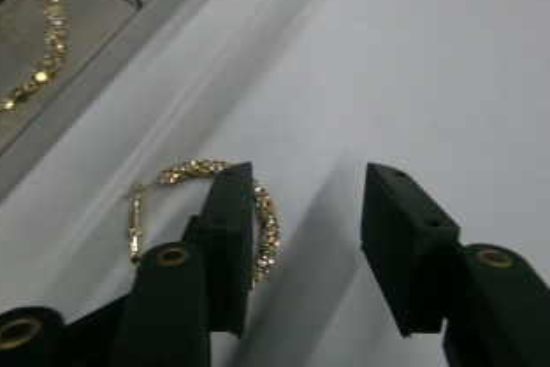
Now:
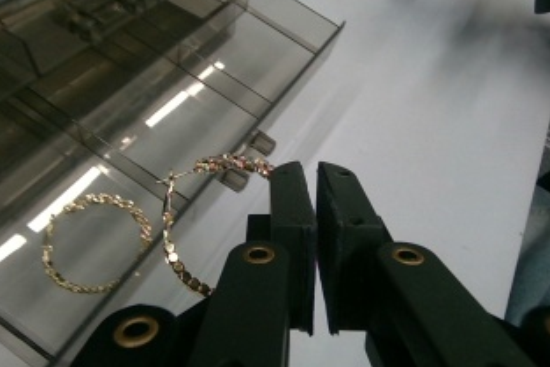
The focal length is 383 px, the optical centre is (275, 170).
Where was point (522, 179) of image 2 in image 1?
out of view
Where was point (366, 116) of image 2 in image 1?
out of view
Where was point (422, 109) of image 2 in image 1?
out of view
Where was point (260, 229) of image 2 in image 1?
on the gripper
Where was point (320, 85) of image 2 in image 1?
out of view
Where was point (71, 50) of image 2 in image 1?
out of view
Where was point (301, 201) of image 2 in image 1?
on the gripper
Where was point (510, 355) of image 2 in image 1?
on the gripper
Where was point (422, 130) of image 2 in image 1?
out of view
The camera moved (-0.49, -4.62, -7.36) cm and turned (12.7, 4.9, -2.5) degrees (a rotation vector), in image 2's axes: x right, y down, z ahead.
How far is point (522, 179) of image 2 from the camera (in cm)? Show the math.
Match in image 1: out of view, so can't triangulate
Estimated depth ≈ 27.6 cm
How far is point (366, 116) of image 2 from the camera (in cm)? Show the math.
Match in image 1: out of view, so can't triangulate
Estimated depth ≈ 28.3 cm
